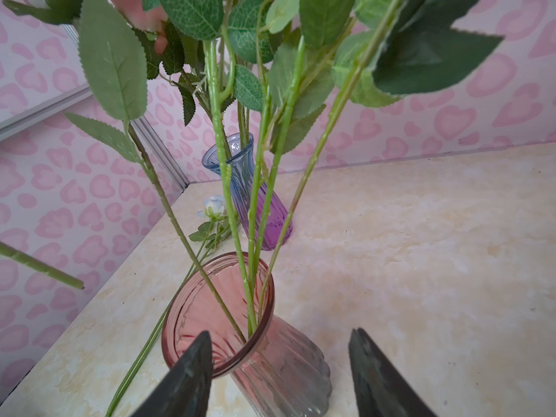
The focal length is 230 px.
Between the spot at pixel (x=260, y=103) and the spot at pixel (x=85, y=334), the object deeper in the scene is the spot at pixel (x=85, y=334).
The scene depth at the spot at pixel (x=121, y=199) is 786 mm.
Along the camera's viewing axis, the spot at pixel (x=386, y=374) is 67 mm out.
